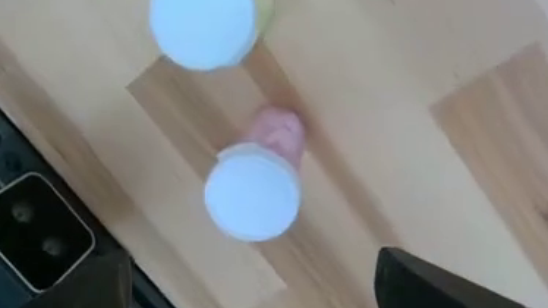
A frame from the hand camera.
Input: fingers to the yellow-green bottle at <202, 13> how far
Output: The fingertips are 0.061 meters from the yellow-green bottle at <202, 13>.
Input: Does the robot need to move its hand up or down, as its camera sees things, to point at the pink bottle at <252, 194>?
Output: Nudge it up.
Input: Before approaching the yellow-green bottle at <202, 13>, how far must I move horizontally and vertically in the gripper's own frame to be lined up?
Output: The sideways and vertical offset from the gripper's axis to the yellow-green bottle at <202, 13> is 0.012 meters left and 0.055 meters up.
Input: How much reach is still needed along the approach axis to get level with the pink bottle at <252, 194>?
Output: About 0.021 meters.
